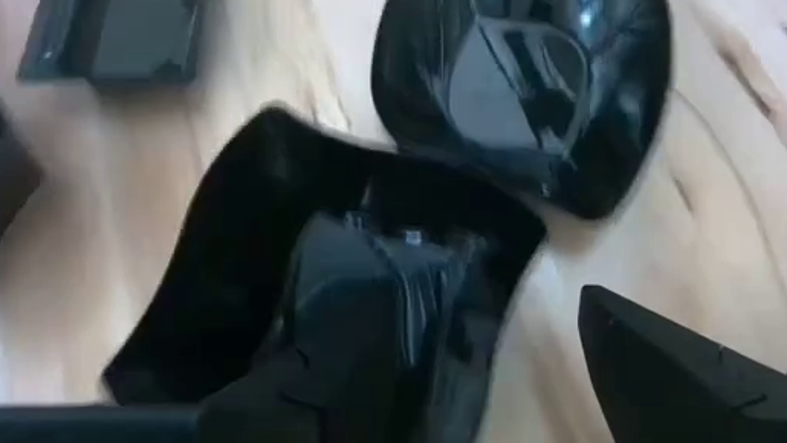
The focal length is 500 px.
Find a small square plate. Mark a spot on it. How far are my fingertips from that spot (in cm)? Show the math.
Where the fingertips would meet: pixel (491, 304), depth ≈ 10.9 cm
Small square plate: pixel (118, 12), depth ≈ 17.8 cm
Ahead = object depth − fingertip depth = 17.8 − 10.9 = 6.9 cm
Right of the fingertips ≈ -12.8 cm
Down from the fingertips ≈ -9.3 cm
Straight-line distance = √(ahead² + right² + down²) = √(6.9² + (-12.8)² + (-9.3)²) = 17.3 cm
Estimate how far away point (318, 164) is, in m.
0.139
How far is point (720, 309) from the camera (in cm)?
14.1
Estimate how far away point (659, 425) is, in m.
0.075
